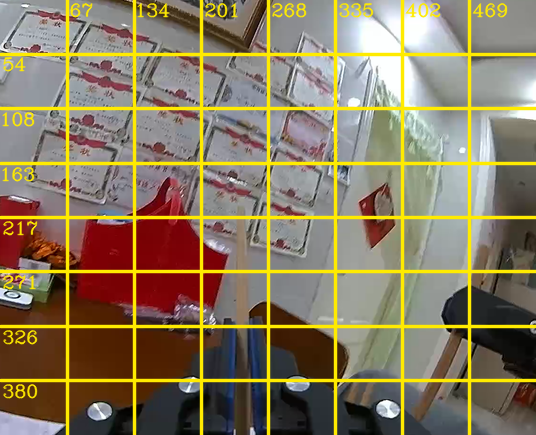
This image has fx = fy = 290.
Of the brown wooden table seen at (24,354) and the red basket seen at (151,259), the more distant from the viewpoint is the red basket.
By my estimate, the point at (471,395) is 223.5 centimetres from the camera.
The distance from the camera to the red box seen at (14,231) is 54.5 centimetres.
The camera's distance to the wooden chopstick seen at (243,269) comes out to 14.6 centimetres.
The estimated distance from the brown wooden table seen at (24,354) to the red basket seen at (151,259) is 43.0 centimetres.
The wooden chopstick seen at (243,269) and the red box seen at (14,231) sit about 75.2 centimetres from each other.
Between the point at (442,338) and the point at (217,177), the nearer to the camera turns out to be the point at (217,177).
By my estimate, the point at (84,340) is 42.9 centimetres from the camera.
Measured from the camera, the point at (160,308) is 72.6 centimetres away.
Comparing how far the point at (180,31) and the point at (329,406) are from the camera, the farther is the point at (180,31).
